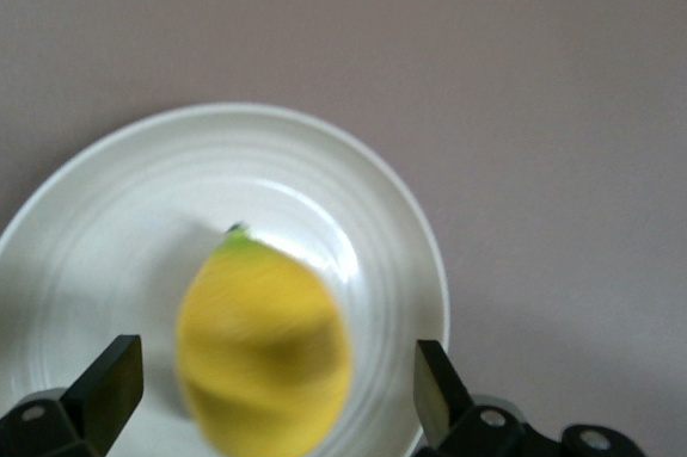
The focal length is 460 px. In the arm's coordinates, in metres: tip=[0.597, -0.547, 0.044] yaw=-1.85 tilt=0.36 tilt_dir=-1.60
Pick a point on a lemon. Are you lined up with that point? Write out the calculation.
Lemon: at (265, 353)
Spot straight below the gripper: (270, 349)
Gap right in the picture ~ -0.002 m
Gap up in the picture ~ -0.002 m
Picture right, in the arm's axes = (cos(yaw), sin(yaw)) = (cos(-1.85), sin(-1.85)) = (-0.276, -0.961)
Picture up, in the arm's axes = (-sin(yaw), cos(yaw)) = (0.961, -0.276)
Move = gap right * picture right + gap up * picture up = -0.002 * (-0.276, -0.961) + (-0.002) * (0.961, -0.276) = (-0.001, 0.002) m
New position = tip + move = (0.597, -0.547) + (-0.001, 0.002) = (0.596, -0.545) m
Distance to move = sqrt((-0.001)**2 + 0.002**2) = 0.002 m
Lined up (within 0.02 m)? 0.002 < 0.02, so yes
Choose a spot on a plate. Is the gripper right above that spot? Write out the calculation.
Plate: at (79, 241)
Spot straight below the gripper: (270, 349)
Gap right in the picture ~ -0.069 m
Gap up in the picture ~ 0.042 m
Picture right, in the arm's axes = (cos(yaw), sin(yaw)) = (cos(-1.85), sin(-1.85)) = (-0.276, -0.961)
Picture up, in the arm's axes = (-sin(yaw), cos(yaw)) = (0.961, -0.276)
Move = gap right * picture right + gap up * picture up = -0.069 * (-0.276, -0.961) + 0.042 * (0.961, -0.276) = (0.059, 0.055) m
New position = tip + move = (0.597, -0.547) + (0.059, 0.055) = (0.656, -0.492) m
Distance to move = sqrt(0.059**2 + 0.055**2) = 0.081 m
Lined up (within 0.02 m)? 0.081 >= 0.02, so no
